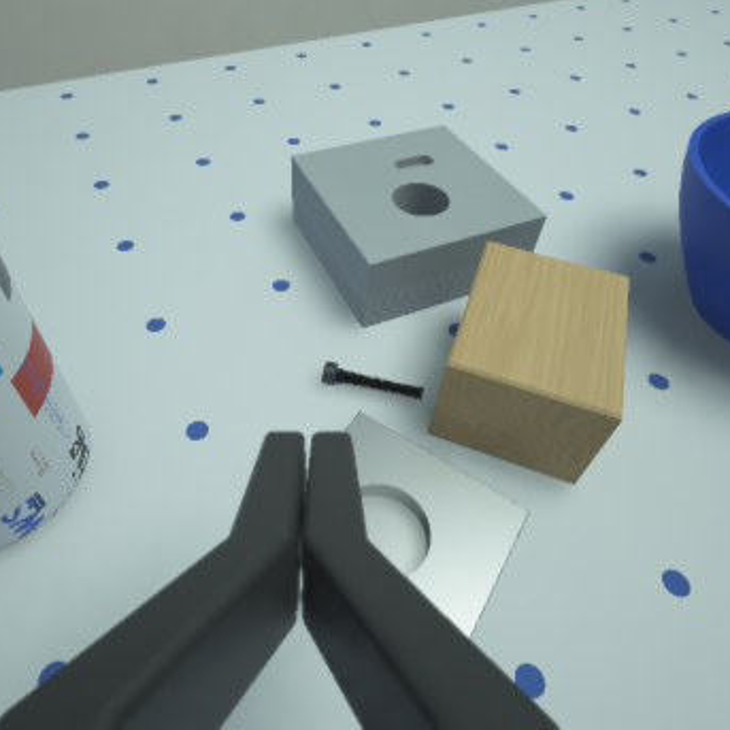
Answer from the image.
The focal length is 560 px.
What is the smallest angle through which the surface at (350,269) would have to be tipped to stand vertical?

0°

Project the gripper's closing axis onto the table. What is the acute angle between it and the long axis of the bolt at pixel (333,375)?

13°

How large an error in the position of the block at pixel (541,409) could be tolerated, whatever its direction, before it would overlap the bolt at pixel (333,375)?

0.6 centimeters

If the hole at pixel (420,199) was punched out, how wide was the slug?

2.6 centimeters

